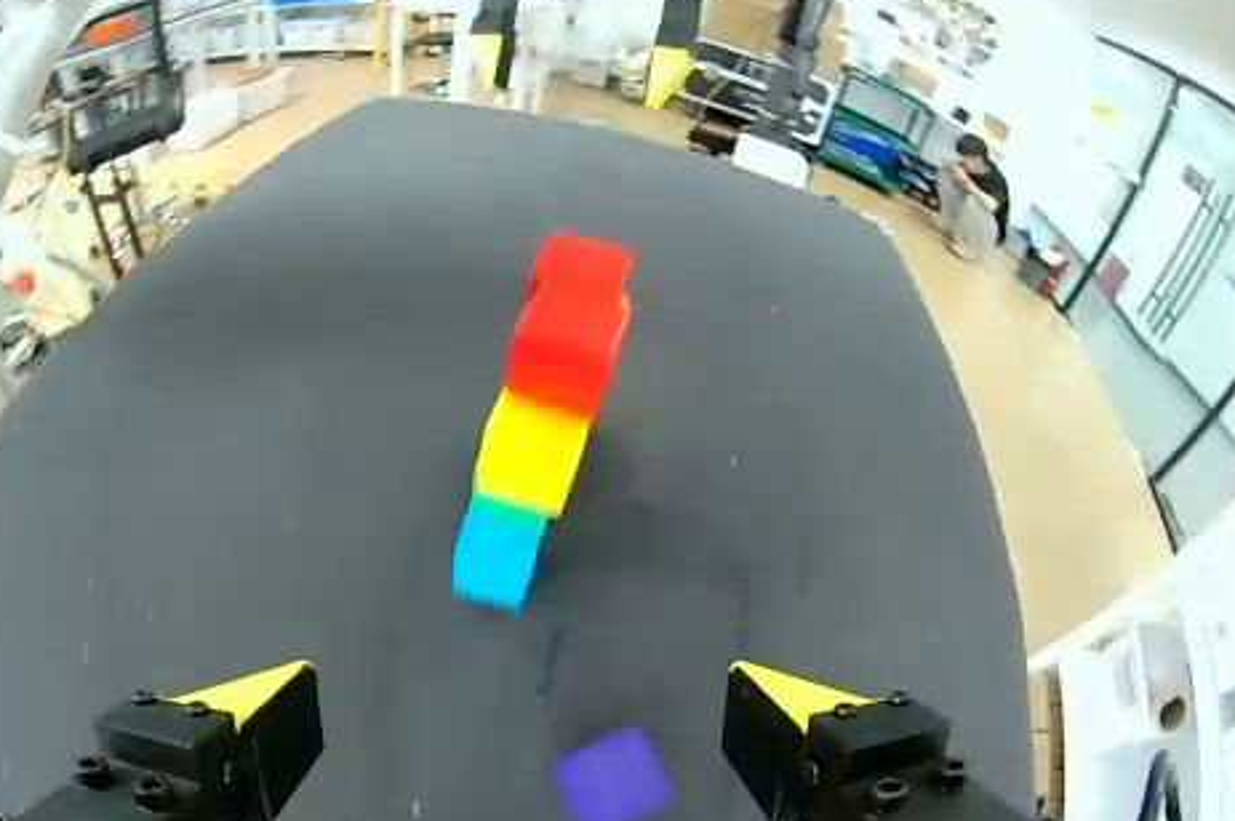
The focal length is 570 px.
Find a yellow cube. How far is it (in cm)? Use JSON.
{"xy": [534, 441], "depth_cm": 17.4}
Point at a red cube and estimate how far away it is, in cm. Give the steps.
Pixel: (569, 334)
Edges: (516, 328), (617, 361)
Apparent size = sqrt((617 - 516)^2 + (361 - 328)^2) = 106 px
Real size ≈ 3.1 cm
Depth = focal length * real size / apparent size = 570 * 3.1 / 106 = 16.7 cm
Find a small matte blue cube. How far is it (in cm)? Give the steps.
Pixel: (500, 545)
Edges: (457, 542), (533, 566)
Apparent size = sqrt((533 - 457)^2 + (566 - 542)^2) = 80 px
Real size ≈ 3.0 cm
Depth = focal length * real size / apparent size = 570 * 3.0 / 80 = 21.4 cm
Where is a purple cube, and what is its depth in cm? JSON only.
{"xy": [617, 785], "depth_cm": 16.5}
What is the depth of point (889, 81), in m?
2.747
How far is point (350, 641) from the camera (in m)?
0.212
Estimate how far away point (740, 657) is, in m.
0.230
